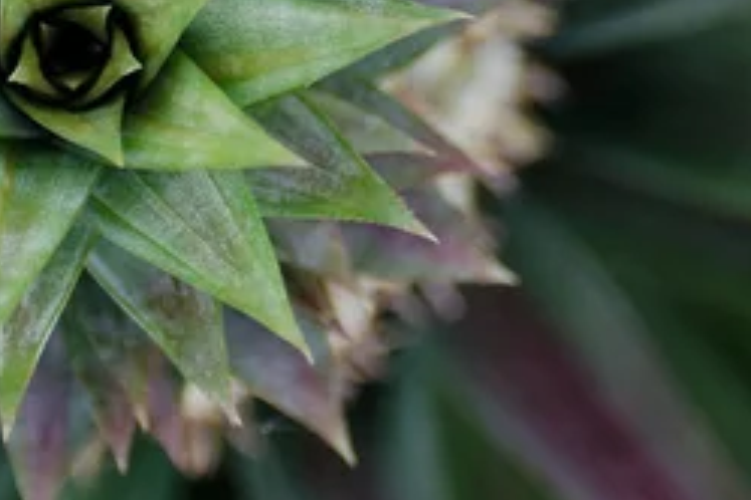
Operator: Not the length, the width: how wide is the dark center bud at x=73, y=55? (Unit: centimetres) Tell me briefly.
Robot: Roughly 1.1 cm.
